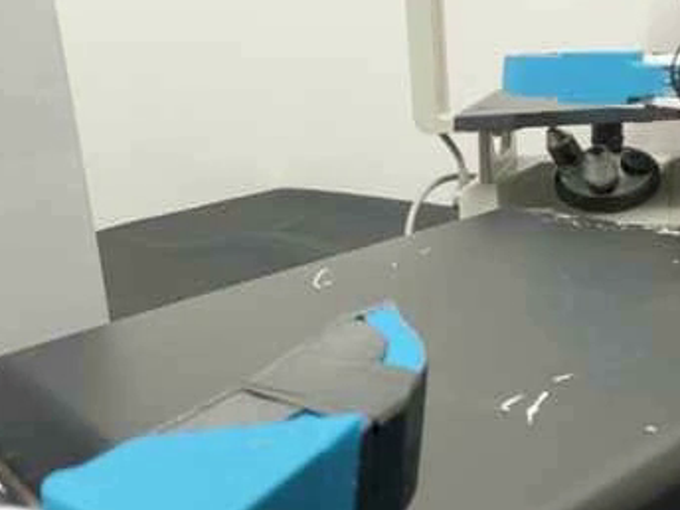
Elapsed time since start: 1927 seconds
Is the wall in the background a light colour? Yes, it is.
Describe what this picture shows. A blue and dark grey gripper is held over a dark tabletop with white marks or scraps on it, with lab equipment that looks like a microscope in the background.
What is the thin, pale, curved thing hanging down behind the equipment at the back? A cable
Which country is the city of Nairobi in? Nairobi is in Kenya.
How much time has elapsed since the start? 1927 seconds have elapsed since the start.
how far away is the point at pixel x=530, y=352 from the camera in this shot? around 0.333 meters
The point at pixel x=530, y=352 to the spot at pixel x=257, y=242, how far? around 0.845 meters
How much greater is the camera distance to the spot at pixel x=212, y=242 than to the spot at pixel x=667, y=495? around 0.934 meters
